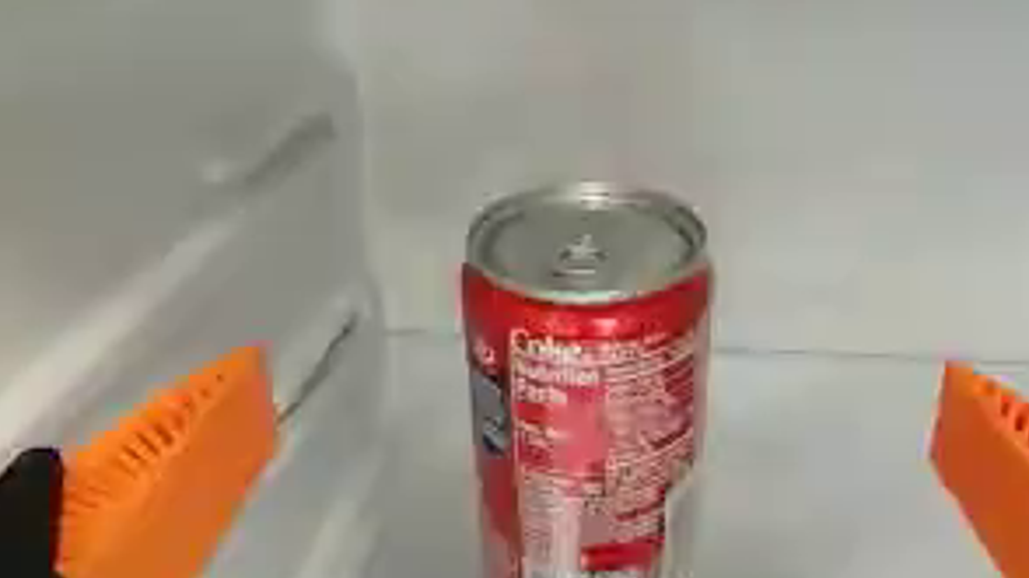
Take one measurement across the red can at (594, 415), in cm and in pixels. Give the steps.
True size ≈ 5.1 cm
Endpoints: (474, 415), (701, 415)
Size in the image = 701 - 474 = 227 px
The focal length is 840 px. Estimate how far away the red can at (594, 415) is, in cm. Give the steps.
Distance = focal length * true size / size in the image = 840 * 5.1 / 227 = 18.9 cm
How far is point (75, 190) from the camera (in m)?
0.185
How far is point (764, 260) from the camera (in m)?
0.333
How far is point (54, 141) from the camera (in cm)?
17.9
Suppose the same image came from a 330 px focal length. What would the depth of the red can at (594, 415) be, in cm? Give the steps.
Distance = focal length * true size / size in the image = 330 * 5.1 / 227 = 7.4 cm
